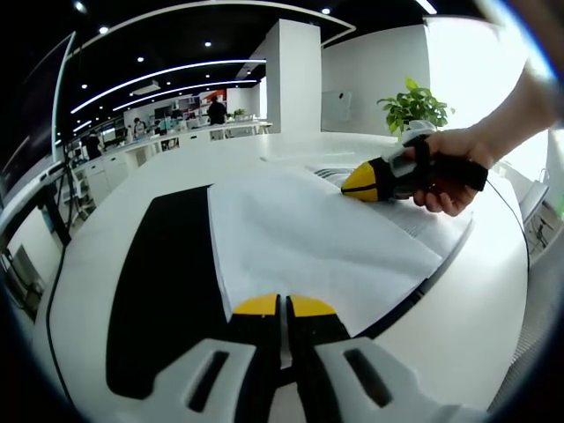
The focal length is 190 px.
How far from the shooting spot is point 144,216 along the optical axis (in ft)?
0.745

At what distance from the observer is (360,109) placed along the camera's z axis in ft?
8.791

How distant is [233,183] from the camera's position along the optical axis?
31.3cm

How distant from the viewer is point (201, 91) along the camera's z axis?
5218 mm

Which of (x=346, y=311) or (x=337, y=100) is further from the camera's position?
(x=337, y=100)

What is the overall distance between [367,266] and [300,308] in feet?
0.253

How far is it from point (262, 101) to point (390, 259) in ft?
22.138

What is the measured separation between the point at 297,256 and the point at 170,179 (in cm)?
36.8

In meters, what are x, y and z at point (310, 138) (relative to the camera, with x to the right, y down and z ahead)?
(0.118, -0.332, 0.797)

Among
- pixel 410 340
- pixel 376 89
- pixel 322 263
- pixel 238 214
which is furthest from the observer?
pixel 376 89

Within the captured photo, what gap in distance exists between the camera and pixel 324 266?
0.473 ft

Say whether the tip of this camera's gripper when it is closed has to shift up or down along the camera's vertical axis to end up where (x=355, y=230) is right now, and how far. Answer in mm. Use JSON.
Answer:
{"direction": "up", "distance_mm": 39}

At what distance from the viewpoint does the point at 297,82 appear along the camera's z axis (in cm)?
234.8

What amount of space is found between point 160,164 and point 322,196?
0.586 m

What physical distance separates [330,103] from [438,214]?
3608 mm

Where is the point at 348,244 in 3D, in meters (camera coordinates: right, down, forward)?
(0.059, 0.030, 0.164)

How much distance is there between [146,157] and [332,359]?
129.95 inches

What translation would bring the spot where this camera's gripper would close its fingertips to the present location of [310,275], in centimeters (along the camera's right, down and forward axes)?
(1.7, -0.9, 2.2)

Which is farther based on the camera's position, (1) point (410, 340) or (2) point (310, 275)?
(2) point (310, 275)

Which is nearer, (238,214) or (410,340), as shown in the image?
(410,340)

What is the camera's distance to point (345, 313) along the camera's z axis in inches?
4.17

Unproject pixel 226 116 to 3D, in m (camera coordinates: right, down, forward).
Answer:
(-1.527, -2.508, 4.289)

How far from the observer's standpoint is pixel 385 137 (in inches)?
46.14

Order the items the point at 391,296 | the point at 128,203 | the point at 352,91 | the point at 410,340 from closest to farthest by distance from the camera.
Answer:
the point at 410,340, the point at 391,296, the point at 128,203, the point at 352,91

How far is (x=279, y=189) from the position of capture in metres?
0.278

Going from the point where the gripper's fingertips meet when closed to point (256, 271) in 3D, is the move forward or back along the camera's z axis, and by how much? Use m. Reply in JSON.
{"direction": "forward", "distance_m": 0.028}

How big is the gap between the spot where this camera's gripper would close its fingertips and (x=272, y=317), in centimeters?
3.9
